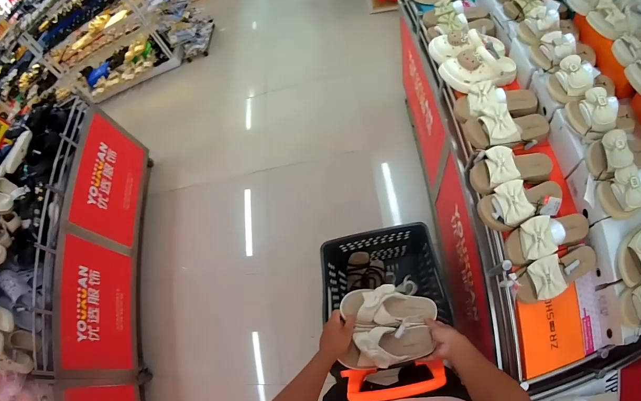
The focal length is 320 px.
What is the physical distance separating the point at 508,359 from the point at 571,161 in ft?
1.695

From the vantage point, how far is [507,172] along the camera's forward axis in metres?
0.652

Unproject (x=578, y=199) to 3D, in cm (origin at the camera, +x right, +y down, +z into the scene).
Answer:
(65.8, 1.0, 62.9)

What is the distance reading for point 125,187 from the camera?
1.765 m

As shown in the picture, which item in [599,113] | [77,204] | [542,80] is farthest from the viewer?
[77,204]

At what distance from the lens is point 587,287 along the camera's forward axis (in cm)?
58.4

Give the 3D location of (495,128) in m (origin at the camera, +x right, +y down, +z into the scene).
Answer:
(0.428, -0.171, 0.689)

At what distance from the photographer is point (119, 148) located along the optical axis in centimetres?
175.4

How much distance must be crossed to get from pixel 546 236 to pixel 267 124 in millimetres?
1888

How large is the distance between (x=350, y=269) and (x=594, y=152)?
3.186ft

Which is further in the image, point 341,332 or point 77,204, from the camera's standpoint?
point 77,204

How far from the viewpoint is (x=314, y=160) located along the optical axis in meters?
2.186

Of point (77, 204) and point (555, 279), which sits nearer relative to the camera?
point (555, 279)

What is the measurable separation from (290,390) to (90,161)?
1.654m

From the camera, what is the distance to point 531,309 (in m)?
0.608

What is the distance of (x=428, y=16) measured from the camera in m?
0.952

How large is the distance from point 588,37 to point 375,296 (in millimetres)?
1015

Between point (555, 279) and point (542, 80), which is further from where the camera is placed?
point (542, 80)

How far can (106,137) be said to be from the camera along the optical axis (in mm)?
1643

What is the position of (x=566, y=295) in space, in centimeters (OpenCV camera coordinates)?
(59.8, 24.6, 59.4)

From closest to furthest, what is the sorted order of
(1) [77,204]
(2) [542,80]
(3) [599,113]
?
(3) [599,113], (2) [542,80], (1) [77,204]

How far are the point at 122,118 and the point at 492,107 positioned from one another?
2.730m

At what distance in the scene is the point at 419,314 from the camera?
706 millimetres
